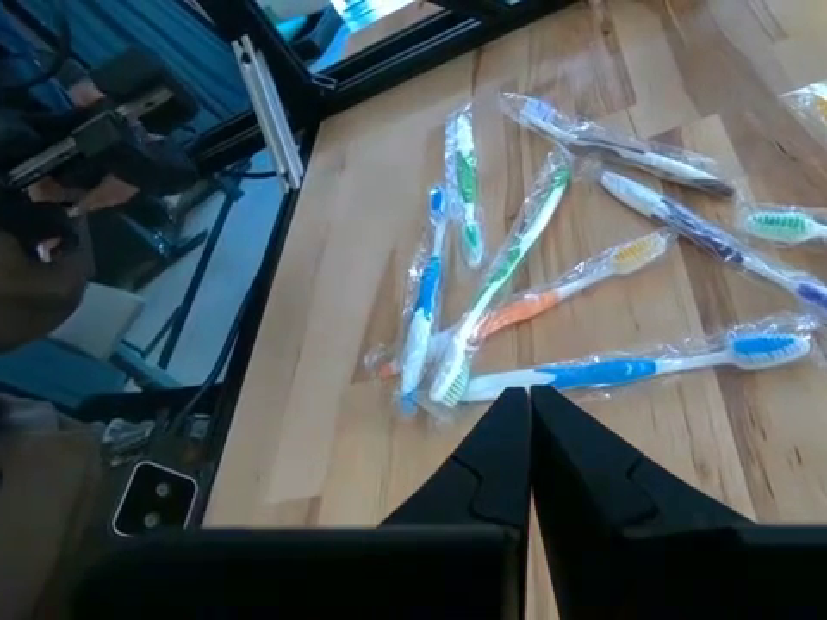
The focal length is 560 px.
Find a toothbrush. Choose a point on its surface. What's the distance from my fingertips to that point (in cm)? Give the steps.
Where the fingertips would meet: at (537, 403), depth ≈ 10.9 cm
Toothbrush: at (757, 352), depth ≈ 23.6 cm
Forward = object depth - fingertip depth = 23.6 - 10.9 = 12.7 cm
Right of the fingertips ≈ 10.6 cm
Down from the fingertips ≈ 0.0 cm
Distance = √(forward² + right² + down²) = √(12.7² + 10.6² + 0.0²) = 16.5 cm
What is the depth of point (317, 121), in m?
0.597
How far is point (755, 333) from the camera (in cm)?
24.5
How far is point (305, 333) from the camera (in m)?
0.401
